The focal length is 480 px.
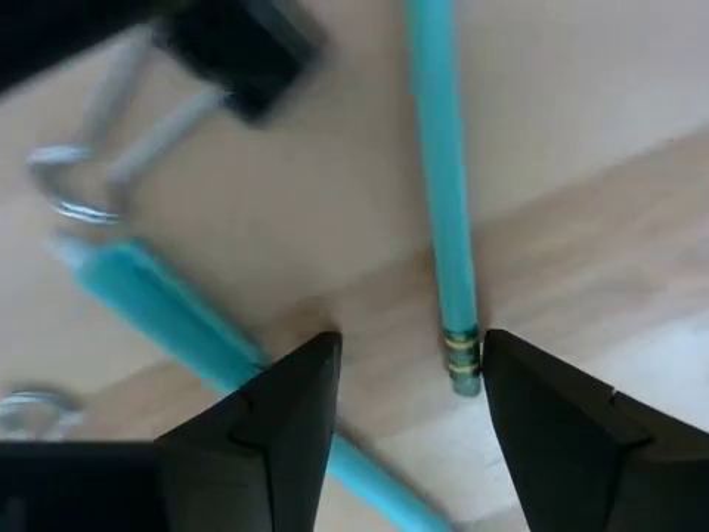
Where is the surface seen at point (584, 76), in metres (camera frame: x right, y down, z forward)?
(0.043, -0.035, 0.087)

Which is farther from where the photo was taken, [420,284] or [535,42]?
[420,284]

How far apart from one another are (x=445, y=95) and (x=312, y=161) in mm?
27

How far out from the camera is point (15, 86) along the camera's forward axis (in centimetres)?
8.4

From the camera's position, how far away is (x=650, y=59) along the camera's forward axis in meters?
0.086

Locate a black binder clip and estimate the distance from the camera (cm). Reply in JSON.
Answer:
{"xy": [232, 55], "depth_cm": 8.1}

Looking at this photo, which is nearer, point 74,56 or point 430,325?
point 74,56

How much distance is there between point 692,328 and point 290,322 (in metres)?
0.097

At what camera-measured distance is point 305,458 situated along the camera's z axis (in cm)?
7.6

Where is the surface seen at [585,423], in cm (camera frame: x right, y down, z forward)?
(3.1, 2.1, 6.4)

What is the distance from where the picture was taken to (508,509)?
5.44 inches

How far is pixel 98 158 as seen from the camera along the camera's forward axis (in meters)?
0.090

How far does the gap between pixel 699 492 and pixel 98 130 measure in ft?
0.335

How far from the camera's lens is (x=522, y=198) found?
0.097 meters

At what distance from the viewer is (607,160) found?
0.309 ft

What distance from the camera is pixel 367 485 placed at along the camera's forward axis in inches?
4.99

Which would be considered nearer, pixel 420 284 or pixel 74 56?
pixel 74 56
